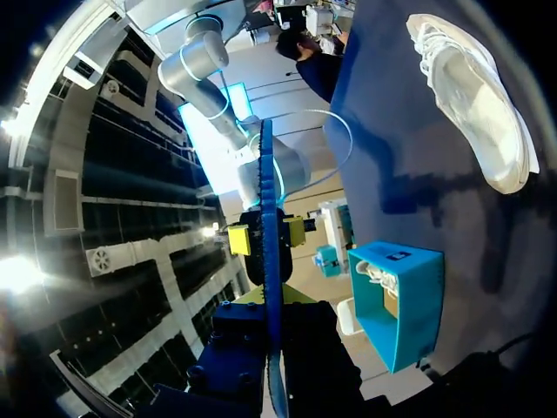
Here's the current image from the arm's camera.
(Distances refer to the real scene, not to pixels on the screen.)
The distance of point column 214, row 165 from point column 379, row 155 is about 158.9 cm.
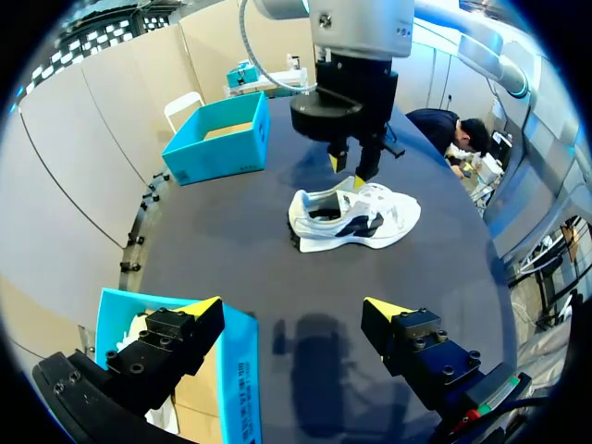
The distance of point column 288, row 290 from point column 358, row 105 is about 31.9 cm.
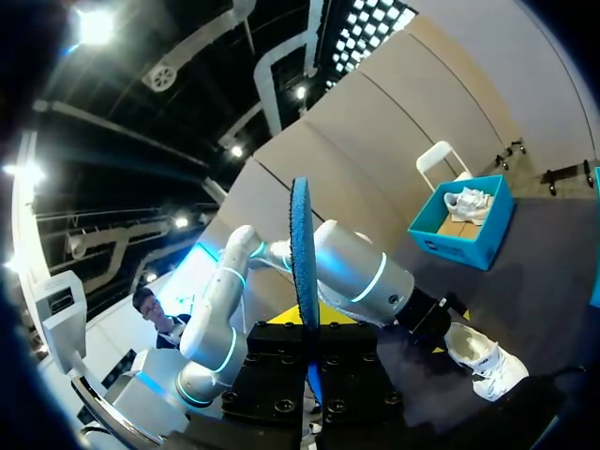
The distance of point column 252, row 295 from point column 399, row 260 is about 162.5 cm.
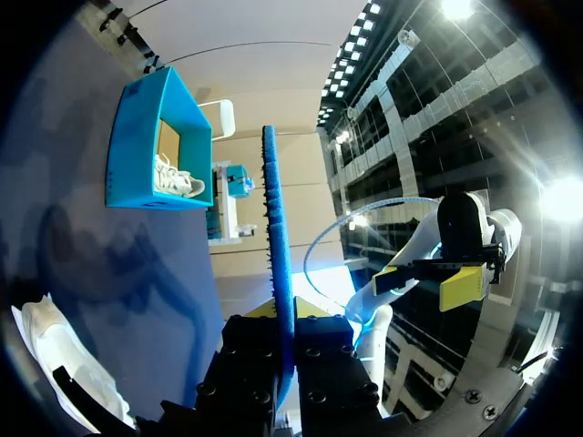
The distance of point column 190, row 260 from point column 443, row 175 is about 437.4 cm.
